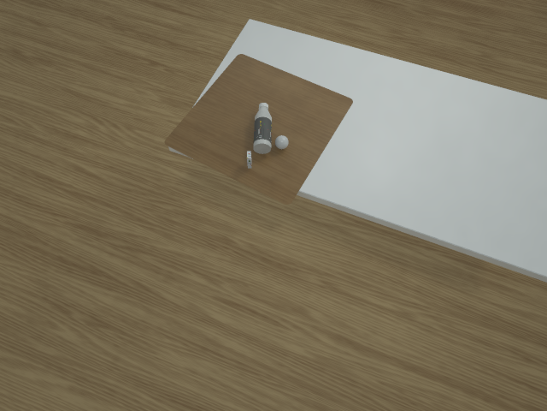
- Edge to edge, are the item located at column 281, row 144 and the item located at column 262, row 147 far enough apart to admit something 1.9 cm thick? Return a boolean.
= false
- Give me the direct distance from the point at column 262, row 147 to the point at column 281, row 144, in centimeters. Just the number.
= 5.6
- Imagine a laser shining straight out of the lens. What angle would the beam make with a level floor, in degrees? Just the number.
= 63
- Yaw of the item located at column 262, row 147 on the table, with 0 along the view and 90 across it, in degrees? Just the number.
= 1
